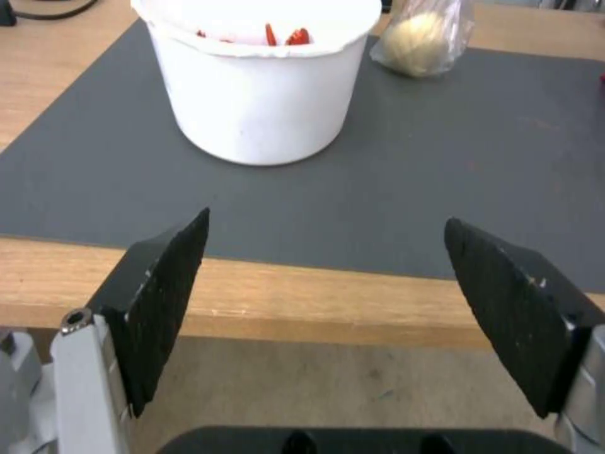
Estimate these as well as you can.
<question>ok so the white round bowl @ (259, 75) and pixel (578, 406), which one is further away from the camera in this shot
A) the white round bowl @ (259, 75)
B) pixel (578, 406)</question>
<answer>A) the white round bowl @ (259, 75)</answer>
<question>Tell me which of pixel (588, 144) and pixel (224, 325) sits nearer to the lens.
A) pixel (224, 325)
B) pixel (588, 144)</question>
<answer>A) pixel (224, 325)</answer>
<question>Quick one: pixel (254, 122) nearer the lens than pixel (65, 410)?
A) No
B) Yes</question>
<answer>A) No</answer>
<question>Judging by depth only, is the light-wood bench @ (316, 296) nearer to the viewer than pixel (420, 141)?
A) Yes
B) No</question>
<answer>A) Yes</answer>
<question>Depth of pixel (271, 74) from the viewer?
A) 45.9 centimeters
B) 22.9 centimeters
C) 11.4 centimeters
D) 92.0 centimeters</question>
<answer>B) 22.9 centimeters</answer>
